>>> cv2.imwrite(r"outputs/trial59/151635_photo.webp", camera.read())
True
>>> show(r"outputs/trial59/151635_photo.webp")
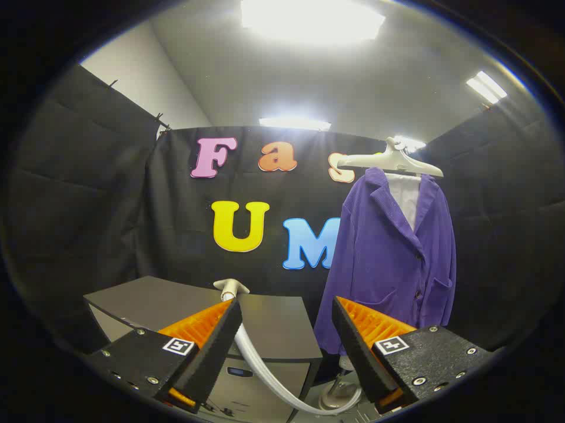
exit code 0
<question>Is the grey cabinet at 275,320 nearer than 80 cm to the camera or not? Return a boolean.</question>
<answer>true</answer>
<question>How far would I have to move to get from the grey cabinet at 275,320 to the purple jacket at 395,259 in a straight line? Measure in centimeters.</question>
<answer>33.5</answer>
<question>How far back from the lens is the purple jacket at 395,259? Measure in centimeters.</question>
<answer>41.7</answer>
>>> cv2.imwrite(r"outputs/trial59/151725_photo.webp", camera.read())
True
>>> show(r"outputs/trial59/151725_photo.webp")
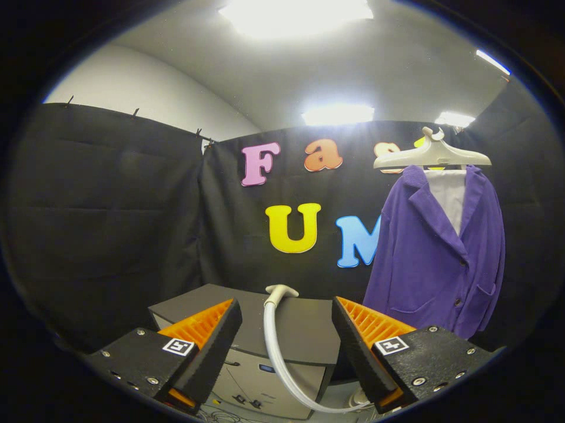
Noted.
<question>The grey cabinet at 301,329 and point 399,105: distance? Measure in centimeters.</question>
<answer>326.9</answer>
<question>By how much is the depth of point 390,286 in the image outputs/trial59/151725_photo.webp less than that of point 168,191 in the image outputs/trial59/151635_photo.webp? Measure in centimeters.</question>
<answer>57.1</answer>
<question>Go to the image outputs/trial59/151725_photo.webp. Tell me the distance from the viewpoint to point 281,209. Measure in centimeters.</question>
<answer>108.9</answer>
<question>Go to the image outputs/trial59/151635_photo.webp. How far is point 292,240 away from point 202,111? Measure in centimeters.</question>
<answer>249.3</answer>
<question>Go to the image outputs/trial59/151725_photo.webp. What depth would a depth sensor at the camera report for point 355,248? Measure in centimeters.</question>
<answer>93.5</answer>
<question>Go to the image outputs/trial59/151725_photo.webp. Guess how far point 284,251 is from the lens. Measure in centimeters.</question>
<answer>104.2</answer>
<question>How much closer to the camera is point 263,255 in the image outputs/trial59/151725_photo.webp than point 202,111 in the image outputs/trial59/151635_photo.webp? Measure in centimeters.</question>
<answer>115.8</answer>
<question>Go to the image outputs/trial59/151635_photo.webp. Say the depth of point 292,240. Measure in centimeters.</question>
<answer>99.9</answer>
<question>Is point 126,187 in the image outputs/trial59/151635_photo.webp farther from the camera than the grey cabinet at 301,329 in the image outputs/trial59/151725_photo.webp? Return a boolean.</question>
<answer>true</answer>
